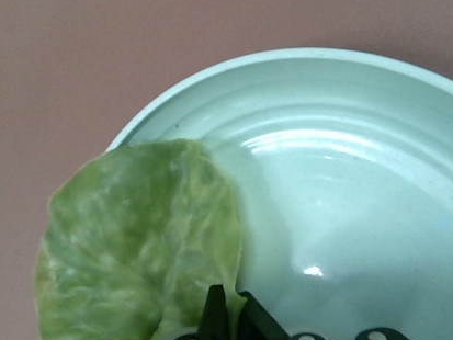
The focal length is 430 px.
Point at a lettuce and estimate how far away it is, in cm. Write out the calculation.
Position in the image: (144, 233)
Edge pixels: (36, 264), (242, 237)
Size in the image = sqrt((242 - 36)**2 + (264 - 237)**2) = 208 px
True size ~ 7.8 cm
Distance = focal length * true size / size in the image = 430 * 7.8 / 208 = 16.1 cm
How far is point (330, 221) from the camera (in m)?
0.14
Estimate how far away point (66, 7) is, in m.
0.22
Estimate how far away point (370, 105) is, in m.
0.13
